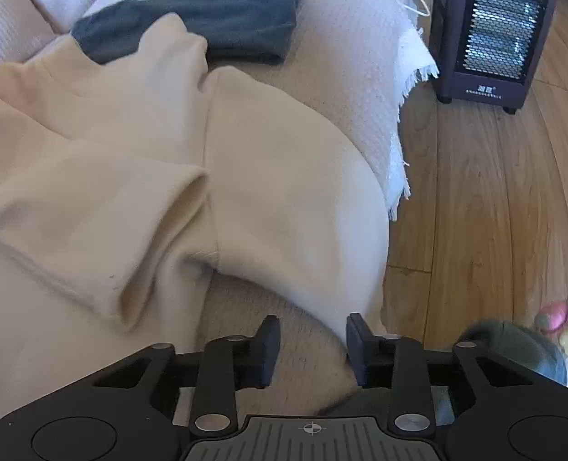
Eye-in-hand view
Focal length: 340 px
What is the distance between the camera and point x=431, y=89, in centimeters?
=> 79.7 centimeters
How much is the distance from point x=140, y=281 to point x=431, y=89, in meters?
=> 0.888 meters
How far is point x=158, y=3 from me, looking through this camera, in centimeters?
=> 28.2 centimeters
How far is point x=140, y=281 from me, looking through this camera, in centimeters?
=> 15.3 centimeters
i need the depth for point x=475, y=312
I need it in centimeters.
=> 50.3 centimeters
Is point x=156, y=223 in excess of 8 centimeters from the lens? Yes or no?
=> Yes
